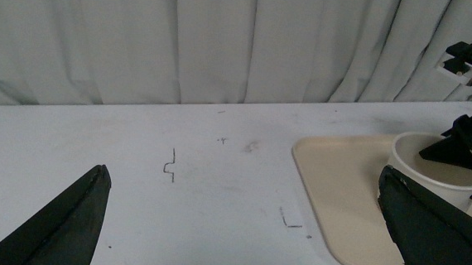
1. How far to go forward till I'm level with the mug? Round it. Don't use digits.
fifteen centimetres
2. sideways move needed to align with the mug? Round it. Don't use digits.
right: twenty-four centimetres
